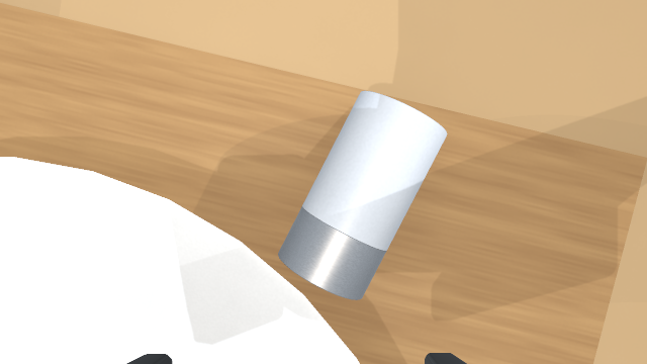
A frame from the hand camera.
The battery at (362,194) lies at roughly 10.8 cm from the camera.
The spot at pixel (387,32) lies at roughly 13.4 cm from the camera.
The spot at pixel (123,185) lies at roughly 11.2 cm from the camera.
